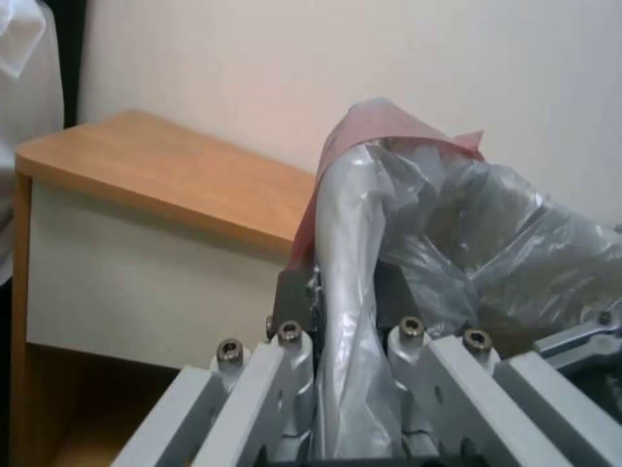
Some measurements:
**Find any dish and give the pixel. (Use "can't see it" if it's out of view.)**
can't see it

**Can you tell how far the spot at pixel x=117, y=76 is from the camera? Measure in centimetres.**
About 55.2 cm

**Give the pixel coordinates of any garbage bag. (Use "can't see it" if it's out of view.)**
x=466, y=240

